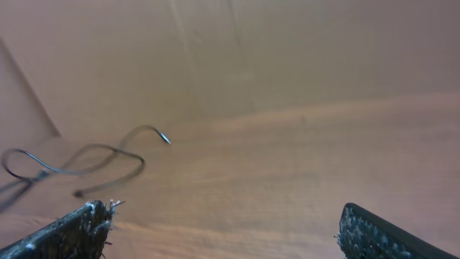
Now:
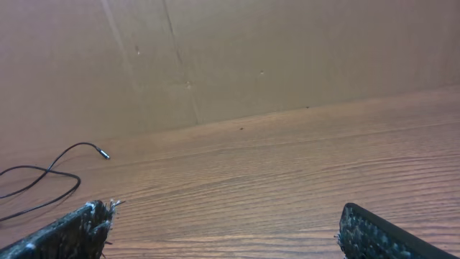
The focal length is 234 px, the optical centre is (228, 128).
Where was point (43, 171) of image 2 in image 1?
[112, 151]
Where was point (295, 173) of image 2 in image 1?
[369, 172]
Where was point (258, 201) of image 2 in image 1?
[325, 200]
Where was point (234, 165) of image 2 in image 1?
[296, 158]
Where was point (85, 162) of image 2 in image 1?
[147, 145]
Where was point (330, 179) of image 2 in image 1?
[417, 183]
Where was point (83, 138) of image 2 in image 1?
[146, 121]
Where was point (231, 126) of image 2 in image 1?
[290, 115]
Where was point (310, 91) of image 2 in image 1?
[388, 78]
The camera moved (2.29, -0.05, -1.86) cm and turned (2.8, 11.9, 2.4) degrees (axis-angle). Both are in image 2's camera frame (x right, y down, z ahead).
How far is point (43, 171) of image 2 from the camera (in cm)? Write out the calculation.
Match in image 1: (112, 151)
Lens distortion: small
Corrected for the turn = (112, 151) rotated by (-2.8, -11.9, -2.4) degrees = (44, 173)
Disparity in y = 173 − 171 = 2 px, too small to triangulate
Depth by eye ≈ 59.2 cm
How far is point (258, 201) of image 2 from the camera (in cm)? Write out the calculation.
Match in image 1: (325, 200)
Lens distortion: small
Corrected for the turn = (325, 200) rotated by (-2.8, -11.9, -2.4) degrees = (276, 205)
Disparity in x = 276 − 258 = 18 px
Pixels from centre = 276 − 228 = 48 px
Depth = (focal length × move right − pixels from centre × move ahead) / disparity = (234 × 2.29 − 48 × (-1.86)) / 18 = (535.86 − (-89.28)) / 18 = 625.14 / 18 = 34.7 cm
